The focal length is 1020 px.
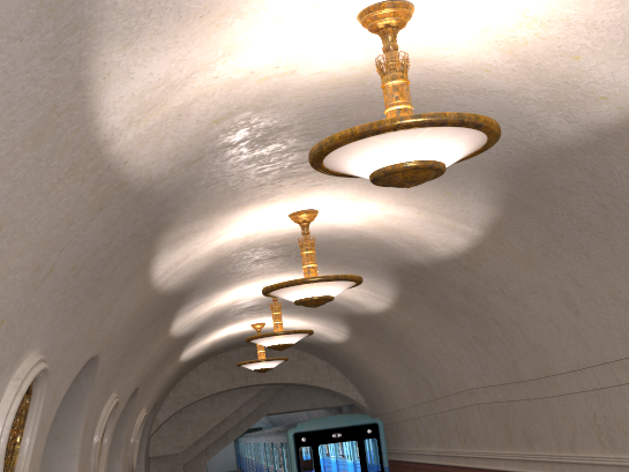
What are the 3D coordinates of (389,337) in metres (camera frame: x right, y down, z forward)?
(1.26, 1.71, 17.10)

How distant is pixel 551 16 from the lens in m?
5.58

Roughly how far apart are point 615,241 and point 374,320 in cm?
861

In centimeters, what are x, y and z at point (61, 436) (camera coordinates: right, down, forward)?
(-280, 222, 1118)

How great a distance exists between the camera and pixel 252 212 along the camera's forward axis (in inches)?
380

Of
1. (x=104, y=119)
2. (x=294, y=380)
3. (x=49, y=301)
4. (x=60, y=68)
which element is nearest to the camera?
(x=60, y=68)

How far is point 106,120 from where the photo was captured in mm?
5166

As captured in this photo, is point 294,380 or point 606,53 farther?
point 294,380

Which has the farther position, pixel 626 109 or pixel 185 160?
pixel 185 160

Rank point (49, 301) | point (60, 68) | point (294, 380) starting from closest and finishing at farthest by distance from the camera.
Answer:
point (60, 68), point (49, 301), point (294, 380)

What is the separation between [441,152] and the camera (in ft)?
17.0

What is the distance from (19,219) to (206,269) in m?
6.41

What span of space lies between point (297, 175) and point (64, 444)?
4599 mm

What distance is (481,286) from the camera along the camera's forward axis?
451 inches

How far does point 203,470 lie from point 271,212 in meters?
17.4

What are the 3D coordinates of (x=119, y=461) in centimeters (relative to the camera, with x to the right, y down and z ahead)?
(-331, 381, 1710)

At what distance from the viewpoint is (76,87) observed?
452cm

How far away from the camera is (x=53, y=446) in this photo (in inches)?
441

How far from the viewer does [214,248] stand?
34.7 ft

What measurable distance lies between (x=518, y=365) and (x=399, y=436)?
31.6 ft

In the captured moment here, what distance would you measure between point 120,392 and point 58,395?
16.5 feet

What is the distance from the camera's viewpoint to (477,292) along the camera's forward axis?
11741 mm

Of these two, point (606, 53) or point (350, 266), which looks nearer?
point (606, 53)
